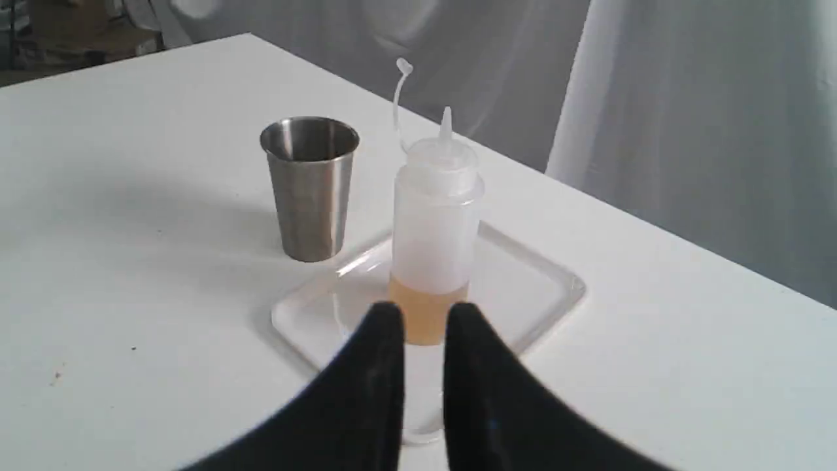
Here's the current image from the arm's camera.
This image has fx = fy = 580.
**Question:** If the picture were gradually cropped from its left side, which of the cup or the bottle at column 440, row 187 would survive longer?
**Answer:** The bottle.

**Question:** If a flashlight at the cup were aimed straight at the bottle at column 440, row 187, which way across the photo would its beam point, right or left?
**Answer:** Right.

